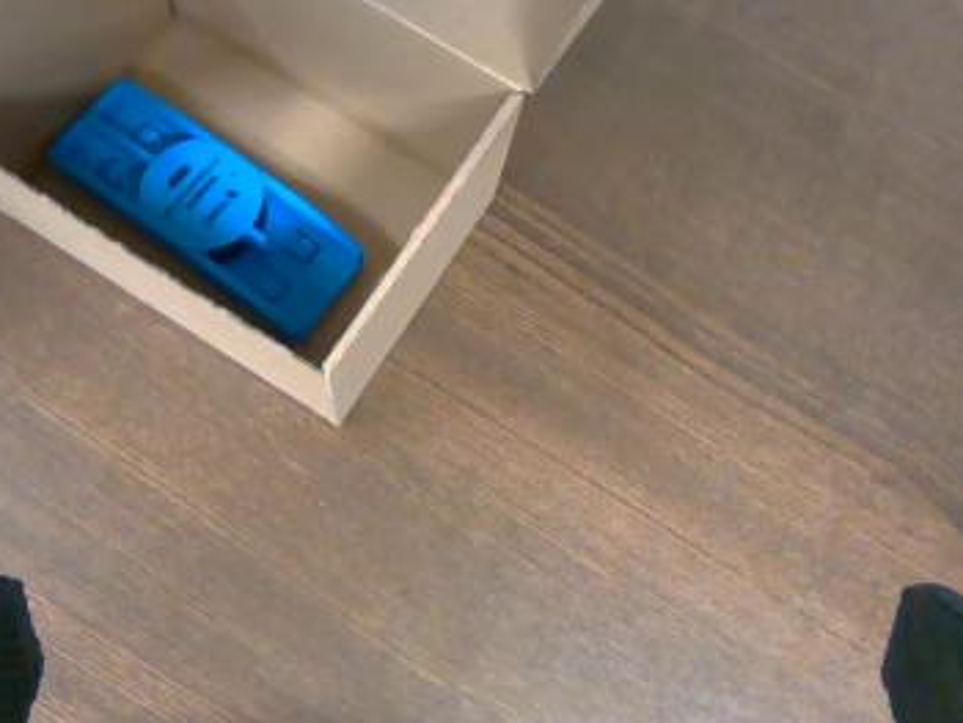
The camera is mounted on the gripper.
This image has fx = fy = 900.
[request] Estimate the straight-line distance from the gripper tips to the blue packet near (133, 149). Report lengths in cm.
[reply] About 35.6 cm from the blue packet.
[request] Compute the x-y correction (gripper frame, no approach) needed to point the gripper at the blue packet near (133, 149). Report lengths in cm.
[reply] Shift 15.2 cm left and 3.6 cm down.
